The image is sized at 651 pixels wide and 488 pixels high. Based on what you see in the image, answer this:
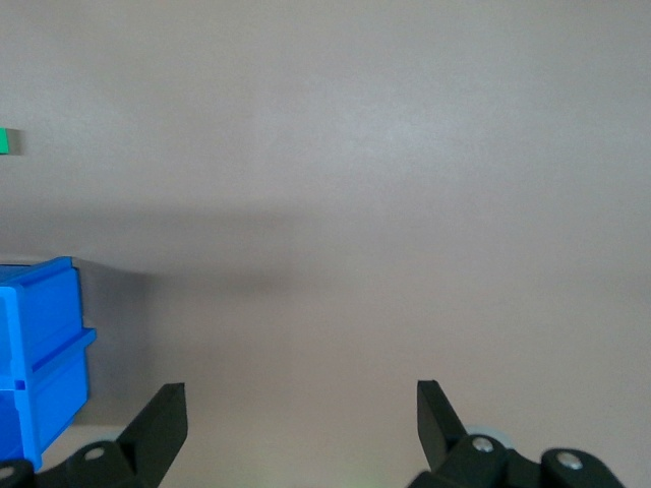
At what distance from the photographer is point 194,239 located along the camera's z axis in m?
0.59

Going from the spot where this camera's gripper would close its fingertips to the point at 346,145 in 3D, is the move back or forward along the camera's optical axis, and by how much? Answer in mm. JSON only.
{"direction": "forward", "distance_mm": 397}

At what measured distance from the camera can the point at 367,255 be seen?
1.948ft

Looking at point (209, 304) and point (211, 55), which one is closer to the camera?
point (211, 55)

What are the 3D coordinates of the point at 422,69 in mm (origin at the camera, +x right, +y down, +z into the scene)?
(130, -243, 539)

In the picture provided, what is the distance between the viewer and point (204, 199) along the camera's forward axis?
575 millimetres

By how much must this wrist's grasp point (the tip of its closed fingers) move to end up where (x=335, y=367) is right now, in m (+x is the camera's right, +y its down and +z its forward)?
(0.022, 0.136, 0.467)

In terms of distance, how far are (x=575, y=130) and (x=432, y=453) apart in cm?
58.2

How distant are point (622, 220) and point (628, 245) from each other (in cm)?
4.2

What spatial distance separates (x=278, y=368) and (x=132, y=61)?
0.50 m

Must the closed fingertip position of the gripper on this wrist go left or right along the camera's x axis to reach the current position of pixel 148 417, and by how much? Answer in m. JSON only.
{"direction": "left", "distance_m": 0.046}

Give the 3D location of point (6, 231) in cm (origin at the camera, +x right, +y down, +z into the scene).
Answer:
(-48.1, -2.1, 58.4)

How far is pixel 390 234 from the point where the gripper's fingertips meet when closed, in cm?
44.2

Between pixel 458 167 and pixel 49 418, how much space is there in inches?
26.16

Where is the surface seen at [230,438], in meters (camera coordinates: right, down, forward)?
(-0.164, 0.324, 0.657)

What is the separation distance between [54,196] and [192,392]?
36.8cm

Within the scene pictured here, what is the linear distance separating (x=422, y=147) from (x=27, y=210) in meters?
0.59

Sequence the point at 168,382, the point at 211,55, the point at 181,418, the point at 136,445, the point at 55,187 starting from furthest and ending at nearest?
the point at 168,382
the point at 55,187
the point at 211,55
the point at 181,418
the point at 136,445

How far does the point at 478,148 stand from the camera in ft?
1.84

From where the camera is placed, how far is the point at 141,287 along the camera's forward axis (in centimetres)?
60.2

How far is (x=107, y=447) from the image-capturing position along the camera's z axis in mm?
106

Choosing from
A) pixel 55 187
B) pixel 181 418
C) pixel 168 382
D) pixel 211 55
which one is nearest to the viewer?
pixel 181 418

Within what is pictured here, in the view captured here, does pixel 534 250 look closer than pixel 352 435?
Yes

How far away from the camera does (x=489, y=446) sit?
10.1 cm

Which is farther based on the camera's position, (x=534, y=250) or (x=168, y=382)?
(x=168, y=382)

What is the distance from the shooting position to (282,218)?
1.908 feet

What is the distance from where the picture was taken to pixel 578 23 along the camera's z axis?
0.53 metres
